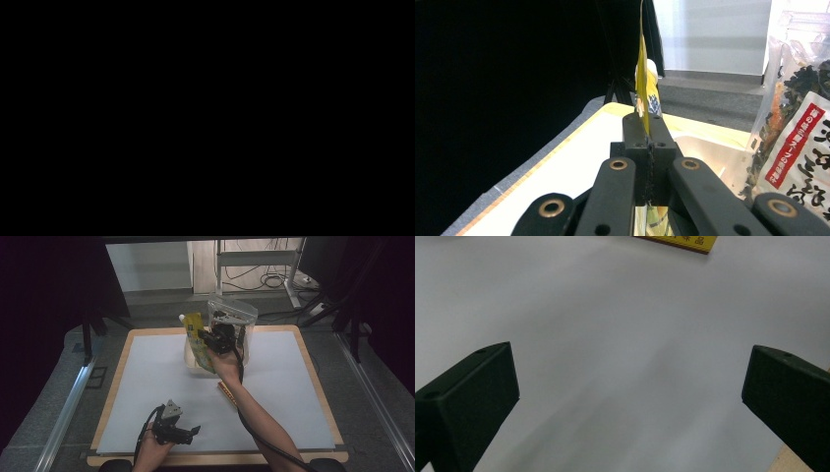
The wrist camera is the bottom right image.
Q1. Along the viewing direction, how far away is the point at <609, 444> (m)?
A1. Approximately 0.13 meters

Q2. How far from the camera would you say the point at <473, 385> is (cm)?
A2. Approximately 7 centimeters

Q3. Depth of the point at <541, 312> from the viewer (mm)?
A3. Approximately 164 millimeters

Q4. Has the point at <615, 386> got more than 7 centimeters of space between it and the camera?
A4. Yep

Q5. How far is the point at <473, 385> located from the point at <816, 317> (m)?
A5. Approximately 0.24 meters

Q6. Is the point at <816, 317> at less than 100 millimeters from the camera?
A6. Nope

